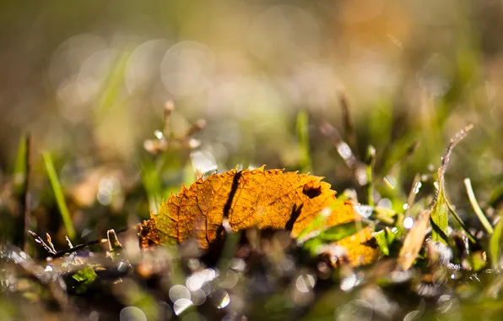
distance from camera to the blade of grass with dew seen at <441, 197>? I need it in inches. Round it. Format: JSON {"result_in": 7}
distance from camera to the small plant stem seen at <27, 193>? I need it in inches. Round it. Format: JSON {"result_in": 8}
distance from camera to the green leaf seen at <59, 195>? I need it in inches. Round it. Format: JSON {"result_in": 8}
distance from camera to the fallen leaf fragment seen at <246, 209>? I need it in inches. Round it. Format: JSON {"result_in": 7}
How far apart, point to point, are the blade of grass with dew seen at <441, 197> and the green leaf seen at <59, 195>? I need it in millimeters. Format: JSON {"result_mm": 94}
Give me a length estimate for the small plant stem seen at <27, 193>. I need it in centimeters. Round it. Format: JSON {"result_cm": 3}
